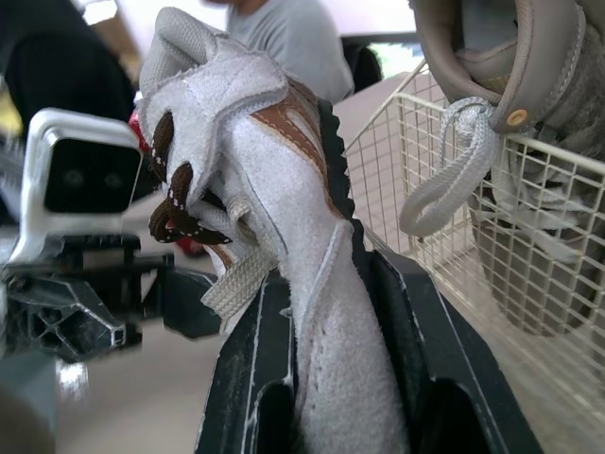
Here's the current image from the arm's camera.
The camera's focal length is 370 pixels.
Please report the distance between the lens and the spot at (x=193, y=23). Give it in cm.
10.4
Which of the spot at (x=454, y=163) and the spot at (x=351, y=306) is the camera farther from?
spot at (x=454, y=163)
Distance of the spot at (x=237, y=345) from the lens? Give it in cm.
6.2
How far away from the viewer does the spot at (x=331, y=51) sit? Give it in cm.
81.8
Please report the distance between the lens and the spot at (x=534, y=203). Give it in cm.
17.6
